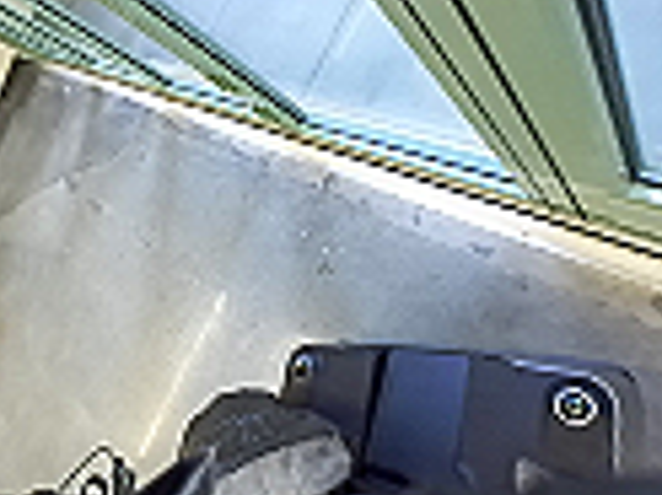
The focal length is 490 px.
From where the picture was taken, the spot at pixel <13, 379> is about 2.26 m away.
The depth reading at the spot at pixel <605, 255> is 1.02 m.
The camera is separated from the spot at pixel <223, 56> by 1.27 m.
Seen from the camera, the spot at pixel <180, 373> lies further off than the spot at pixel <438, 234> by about 0.39 m.
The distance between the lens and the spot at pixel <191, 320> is 1.68 m.
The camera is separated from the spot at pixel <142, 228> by 2.01 m.
